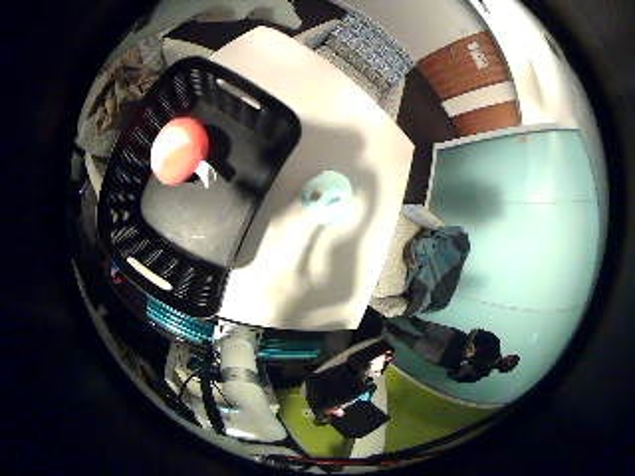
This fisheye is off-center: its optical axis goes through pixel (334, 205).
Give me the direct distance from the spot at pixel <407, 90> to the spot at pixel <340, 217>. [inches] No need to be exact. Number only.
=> 128
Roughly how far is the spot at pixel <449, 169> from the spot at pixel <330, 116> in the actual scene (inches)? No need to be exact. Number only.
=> 99
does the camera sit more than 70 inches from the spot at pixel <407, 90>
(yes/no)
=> Yes.
